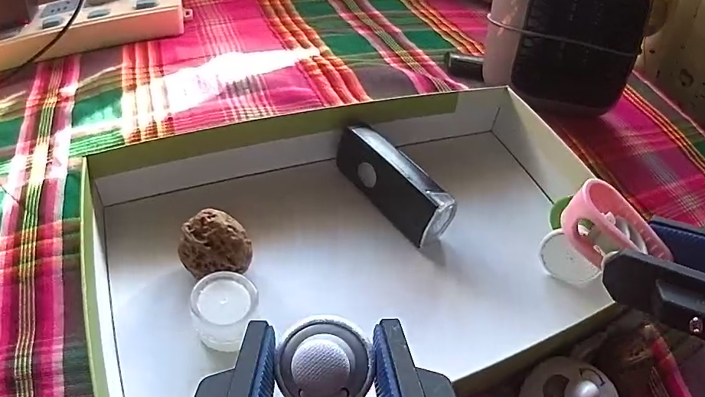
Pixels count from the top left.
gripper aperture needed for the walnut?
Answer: 3.0 centimeters
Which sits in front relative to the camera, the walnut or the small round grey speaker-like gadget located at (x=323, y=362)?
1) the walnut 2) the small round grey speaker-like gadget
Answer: 2
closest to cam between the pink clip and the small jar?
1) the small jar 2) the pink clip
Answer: 2
